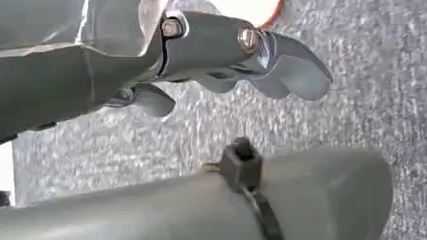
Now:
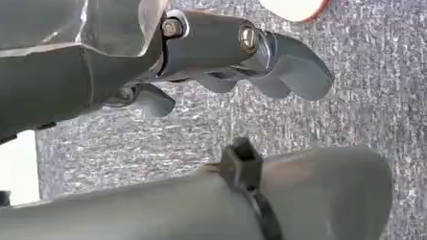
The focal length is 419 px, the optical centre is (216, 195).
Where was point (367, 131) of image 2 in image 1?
[319, 125]
